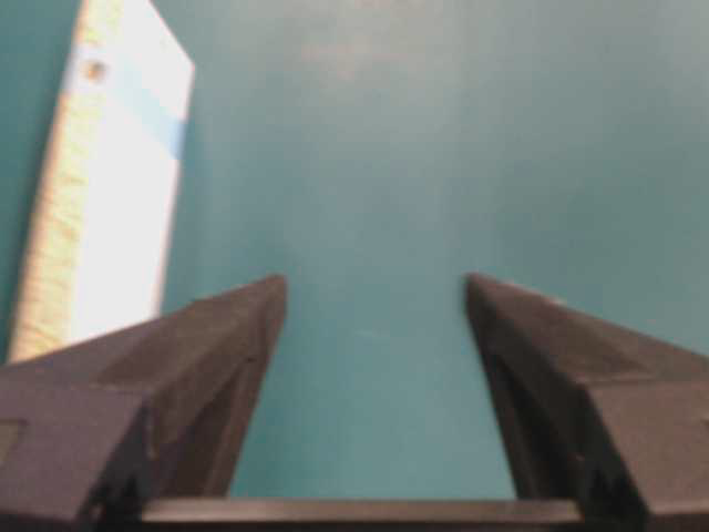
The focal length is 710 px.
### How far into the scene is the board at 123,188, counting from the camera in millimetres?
226 millimeters.

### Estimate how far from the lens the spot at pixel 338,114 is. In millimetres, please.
261 millimeters.

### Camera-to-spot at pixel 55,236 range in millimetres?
209 millimeters.

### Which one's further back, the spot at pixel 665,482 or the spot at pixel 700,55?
The spot at pixel 700,55.

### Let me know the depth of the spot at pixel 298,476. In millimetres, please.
231 millimeters.

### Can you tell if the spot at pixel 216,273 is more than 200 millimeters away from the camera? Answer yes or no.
Yes.

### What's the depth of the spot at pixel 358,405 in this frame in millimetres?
234 millimeters.

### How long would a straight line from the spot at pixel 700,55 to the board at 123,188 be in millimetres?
204 millimeters.

